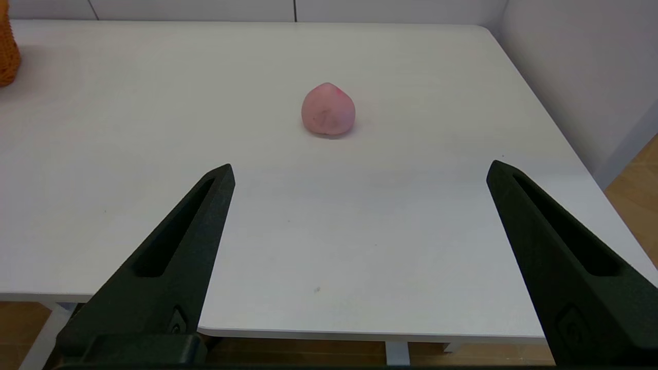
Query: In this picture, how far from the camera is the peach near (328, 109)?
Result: 0.371 m.
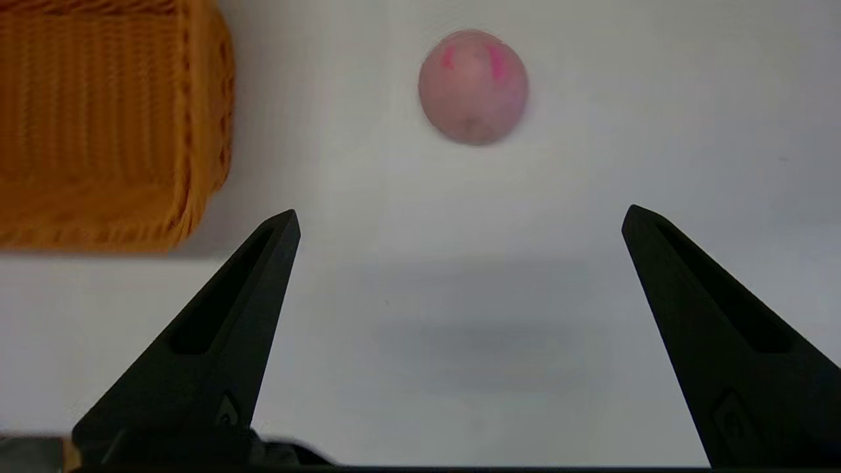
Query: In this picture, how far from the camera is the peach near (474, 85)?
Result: 0.246 m.
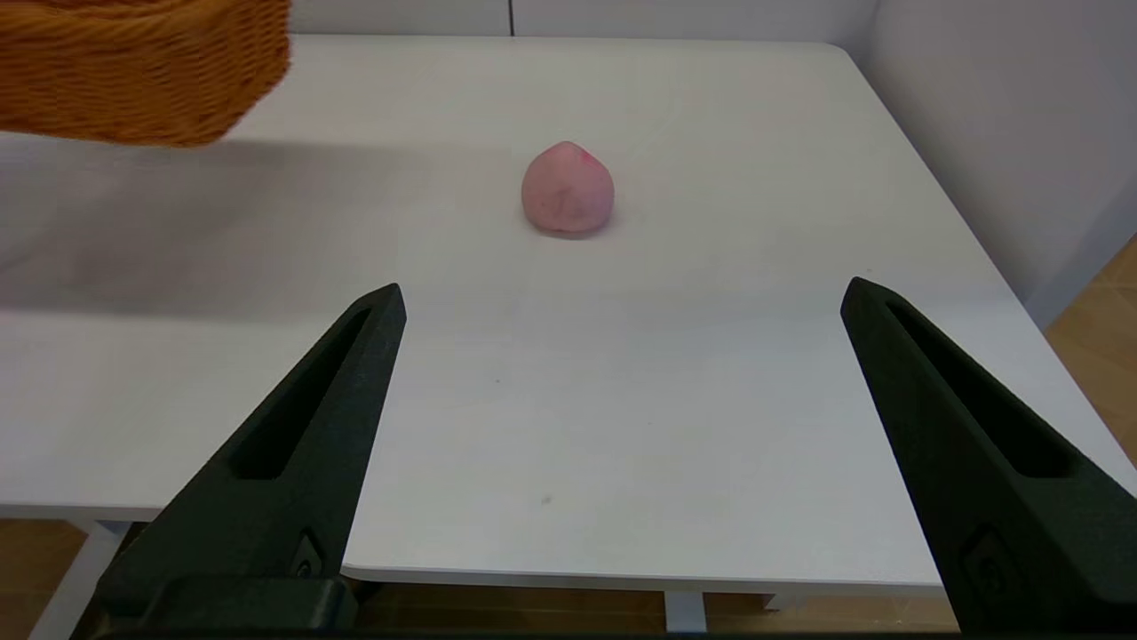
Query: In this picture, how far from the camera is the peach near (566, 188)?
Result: 0.371 m.
